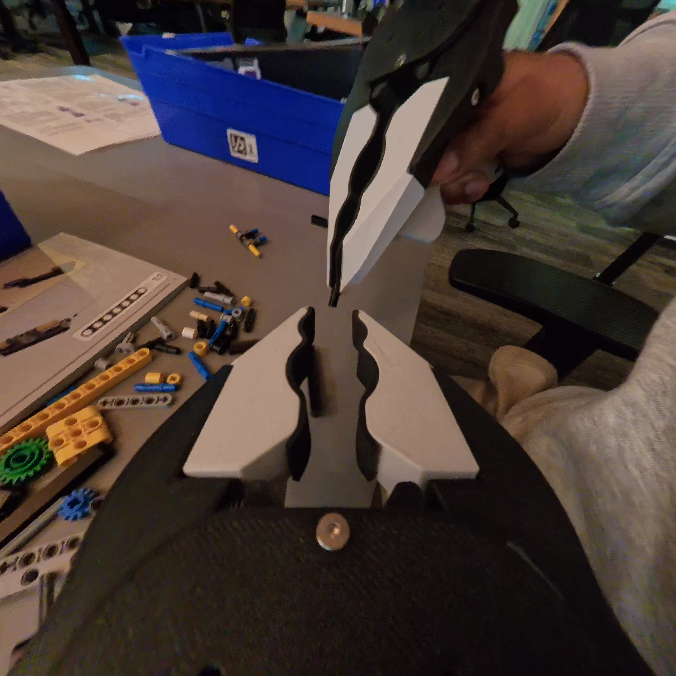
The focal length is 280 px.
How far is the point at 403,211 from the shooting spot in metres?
0.136

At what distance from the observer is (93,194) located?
30.1 cm

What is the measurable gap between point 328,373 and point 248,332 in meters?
0.070

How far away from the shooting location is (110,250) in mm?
246

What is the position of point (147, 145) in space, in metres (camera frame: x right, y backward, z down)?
(-0.263, -0.391, -0.266)

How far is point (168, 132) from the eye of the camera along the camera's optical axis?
39.0 cm

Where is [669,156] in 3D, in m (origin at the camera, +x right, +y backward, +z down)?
(0.197, -0.169, -0.108)

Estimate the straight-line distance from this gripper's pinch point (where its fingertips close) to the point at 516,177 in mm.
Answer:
163

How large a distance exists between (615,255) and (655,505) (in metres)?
2.582

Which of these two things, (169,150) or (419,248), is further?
(169,150)

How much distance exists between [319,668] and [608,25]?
2.464m

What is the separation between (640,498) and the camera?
0.110 m

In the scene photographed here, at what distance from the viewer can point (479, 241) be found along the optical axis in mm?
1802

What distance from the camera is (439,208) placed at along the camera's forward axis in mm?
163

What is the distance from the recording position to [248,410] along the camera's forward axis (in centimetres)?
7.9

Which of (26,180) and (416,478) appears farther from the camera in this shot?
(26,180)

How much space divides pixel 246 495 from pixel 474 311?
4.815ft

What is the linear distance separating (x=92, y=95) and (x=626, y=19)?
2281 millimetres

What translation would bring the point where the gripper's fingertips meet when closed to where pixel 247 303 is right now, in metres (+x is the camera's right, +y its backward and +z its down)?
(-0.074, -0.080, -0.014)

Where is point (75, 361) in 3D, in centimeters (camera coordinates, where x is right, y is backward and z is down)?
(-16.4, -17.7, 1.5)

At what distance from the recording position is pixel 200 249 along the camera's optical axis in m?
0.273

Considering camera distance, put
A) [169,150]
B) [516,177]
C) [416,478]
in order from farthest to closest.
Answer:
[169,150] > [516,177] > [416,478]

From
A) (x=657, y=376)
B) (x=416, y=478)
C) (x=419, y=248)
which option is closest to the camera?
(x=416, y=478)

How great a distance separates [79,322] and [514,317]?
157.0 centimetres

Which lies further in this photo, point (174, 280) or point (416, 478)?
point (174, 280)

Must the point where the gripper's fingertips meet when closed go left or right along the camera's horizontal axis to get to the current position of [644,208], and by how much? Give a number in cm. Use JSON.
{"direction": "right", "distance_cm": 21.6}

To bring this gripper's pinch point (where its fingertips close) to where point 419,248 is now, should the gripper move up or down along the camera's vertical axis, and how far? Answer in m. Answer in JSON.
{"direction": "up", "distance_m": 0.090}
